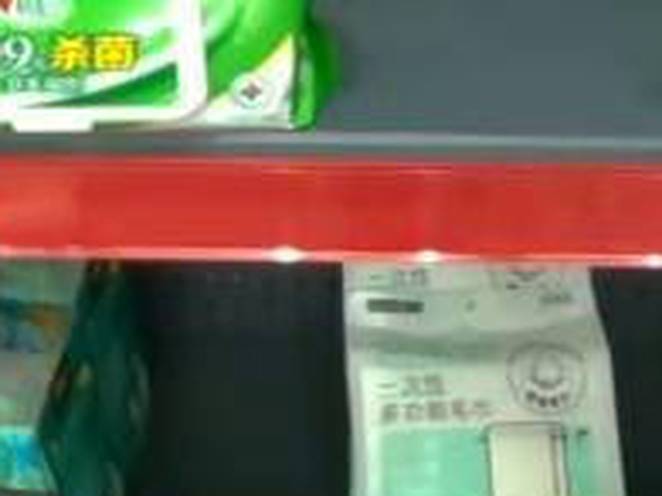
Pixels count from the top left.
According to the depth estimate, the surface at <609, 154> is forty-two centimetres from the camera.
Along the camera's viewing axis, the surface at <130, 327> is seventy-seven centimetres out.
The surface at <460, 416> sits seventy centimetres from the camera.
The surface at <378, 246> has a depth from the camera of forty-three centimetres.
